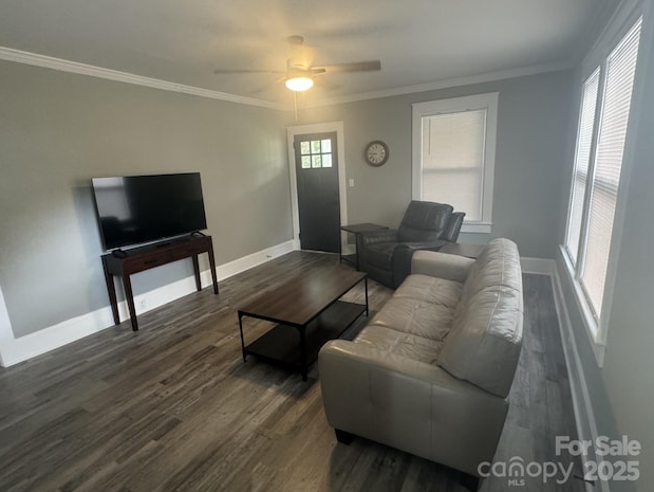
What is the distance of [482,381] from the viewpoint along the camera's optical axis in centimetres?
138

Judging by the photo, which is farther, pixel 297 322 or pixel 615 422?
pixel 297 322

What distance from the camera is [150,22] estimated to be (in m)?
2.25

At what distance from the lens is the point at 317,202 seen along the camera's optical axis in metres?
5.75

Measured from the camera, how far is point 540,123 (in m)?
4.01

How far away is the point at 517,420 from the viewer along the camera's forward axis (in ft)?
6.50

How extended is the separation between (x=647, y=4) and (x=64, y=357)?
4.38 m

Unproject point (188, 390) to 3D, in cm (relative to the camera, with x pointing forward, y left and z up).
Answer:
(239, 99, -104)

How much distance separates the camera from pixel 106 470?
1795mm

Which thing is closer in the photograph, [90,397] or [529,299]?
[90,397]

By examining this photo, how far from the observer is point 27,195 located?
9.29 ft

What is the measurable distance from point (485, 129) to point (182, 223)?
155 inches

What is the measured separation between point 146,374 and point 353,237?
3673 millimetres

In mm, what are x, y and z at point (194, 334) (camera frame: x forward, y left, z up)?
(3176, 1259, -843)

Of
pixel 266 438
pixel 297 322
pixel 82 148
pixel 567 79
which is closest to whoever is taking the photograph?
pixel 266 438

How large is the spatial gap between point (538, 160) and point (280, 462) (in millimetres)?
4286

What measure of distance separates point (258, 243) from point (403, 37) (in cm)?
353

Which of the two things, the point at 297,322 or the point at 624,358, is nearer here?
the point at 624,358

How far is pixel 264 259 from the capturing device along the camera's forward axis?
17.9ft

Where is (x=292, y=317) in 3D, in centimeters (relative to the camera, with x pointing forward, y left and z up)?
(245, 26, -53)

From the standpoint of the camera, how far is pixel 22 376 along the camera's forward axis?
2667mm

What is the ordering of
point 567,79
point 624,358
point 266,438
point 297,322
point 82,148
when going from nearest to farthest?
point 624,358
point 266,438
point 297,322
point 82,148
point 567,79

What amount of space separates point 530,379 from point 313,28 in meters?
2.97
